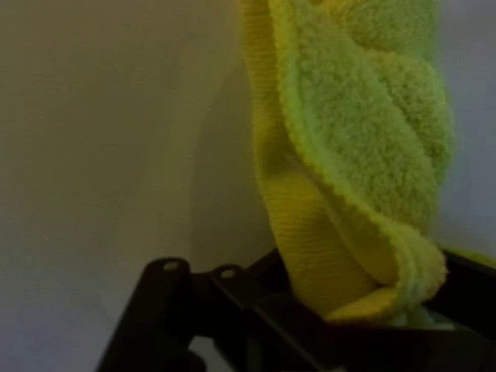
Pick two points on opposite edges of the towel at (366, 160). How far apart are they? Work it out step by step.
Physical span ≈ 7.4 cm
Endpoints: (256, 172), (453, 152)
Span in the image = sqrt((453 - 256)^2 + (172 - 152)^2) = 198 px
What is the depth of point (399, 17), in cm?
13.2
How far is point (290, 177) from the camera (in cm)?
12.8
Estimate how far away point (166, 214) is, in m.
0.156
